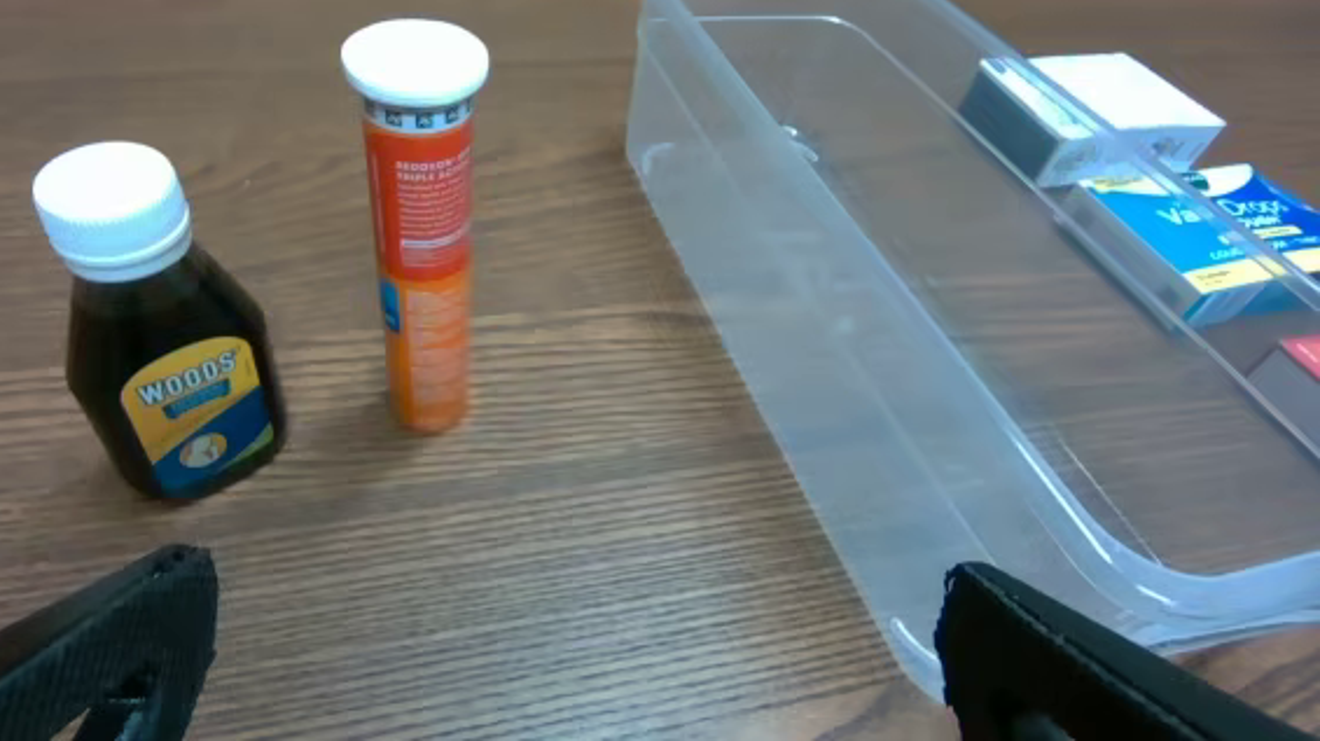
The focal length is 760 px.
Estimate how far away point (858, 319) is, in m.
0.22
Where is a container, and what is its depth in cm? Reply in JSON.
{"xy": [1094, 435], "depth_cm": 29.1}
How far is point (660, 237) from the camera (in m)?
0.35
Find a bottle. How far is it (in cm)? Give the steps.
Position in the image: (169, 370)
Opposite edges: (68, 358), (229, 277)
Size in pixels = sqrt((229 - 68)^2 + (358 - 277)^2) = 180 px
Actual size: about 4.4 cm
Depth = focal length * actual size / size in pixels = 760 * 4.4 / 180 = 18.6 cm
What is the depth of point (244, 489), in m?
0.24
